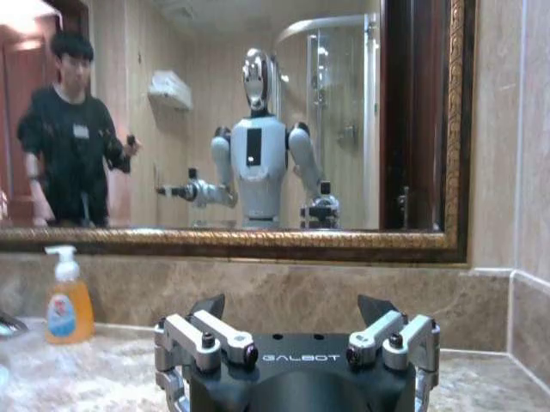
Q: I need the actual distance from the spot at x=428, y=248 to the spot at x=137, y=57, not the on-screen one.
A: 2.49 metres
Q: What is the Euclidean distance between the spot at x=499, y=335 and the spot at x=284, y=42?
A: 2.29 metres
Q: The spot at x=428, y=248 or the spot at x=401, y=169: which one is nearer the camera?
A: the spot at x=428, y=248
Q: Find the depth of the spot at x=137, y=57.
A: 2.30 metres
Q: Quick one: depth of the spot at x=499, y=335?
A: 0.55 metres
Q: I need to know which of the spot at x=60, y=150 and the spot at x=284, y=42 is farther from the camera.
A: the spot at x=284, y=42
